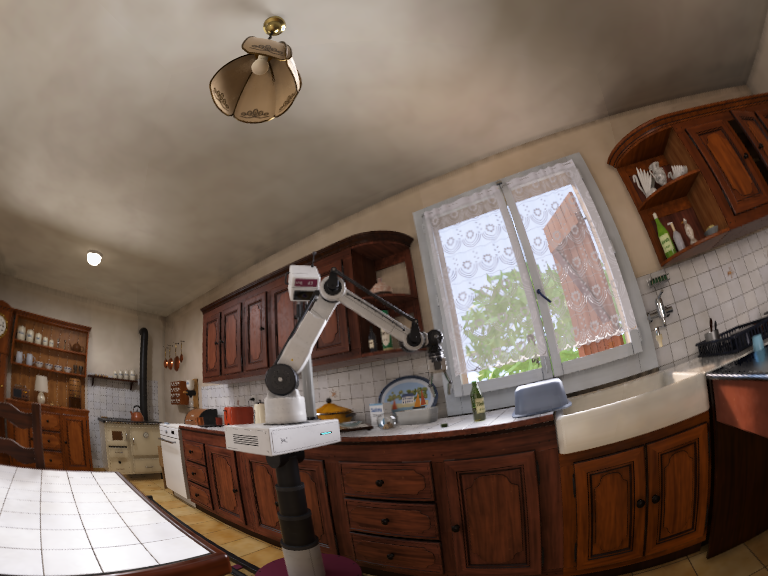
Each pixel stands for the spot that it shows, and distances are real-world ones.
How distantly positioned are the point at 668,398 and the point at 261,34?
2229 millimetres

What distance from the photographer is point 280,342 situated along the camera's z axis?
87.63 inches

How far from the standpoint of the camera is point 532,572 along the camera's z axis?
0.820 metres

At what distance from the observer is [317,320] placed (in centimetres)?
128.3

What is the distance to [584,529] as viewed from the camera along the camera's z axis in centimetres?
78.8

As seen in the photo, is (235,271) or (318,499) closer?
(318,499)

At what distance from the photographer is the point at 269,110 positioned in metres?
0.906

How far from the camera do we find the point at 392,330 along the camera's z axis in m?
1.322

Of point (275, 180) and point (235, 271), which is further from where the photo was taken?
point (235, 271)

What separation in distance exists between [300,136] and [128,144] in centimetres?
113.6

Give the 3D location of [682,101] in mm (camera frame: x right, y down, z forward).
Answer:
(2219, -1387, 1270)

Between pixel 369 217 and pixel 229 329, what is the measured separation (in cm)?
161.7

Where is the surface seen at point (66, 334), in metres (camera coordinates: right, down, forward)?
(-4.429, 0.649, 2.749)

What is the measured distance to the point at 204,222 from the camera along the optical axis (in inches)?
91.10

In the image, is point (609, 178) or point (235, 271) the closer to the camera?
point (609, 178)

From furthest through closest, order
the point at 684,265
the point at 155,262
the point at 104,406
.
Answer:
the point at 104,406
the point at 155,262
the point at 684,265

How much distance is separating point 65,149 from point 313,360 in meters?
2.301

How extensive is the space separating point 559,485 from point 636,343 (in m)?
0.885

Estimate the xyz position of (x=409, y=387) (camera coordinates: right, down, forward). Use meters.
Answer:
(0.163, 0.637, 1.943)

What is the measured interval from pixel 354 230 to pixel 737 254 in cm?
282.1

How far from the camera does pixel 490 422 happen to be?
3.966 feet

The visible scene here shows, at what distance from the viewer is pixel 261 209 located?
2.316m

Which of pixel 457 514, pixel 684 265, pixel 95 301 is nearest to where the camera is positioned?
pixel 457 514
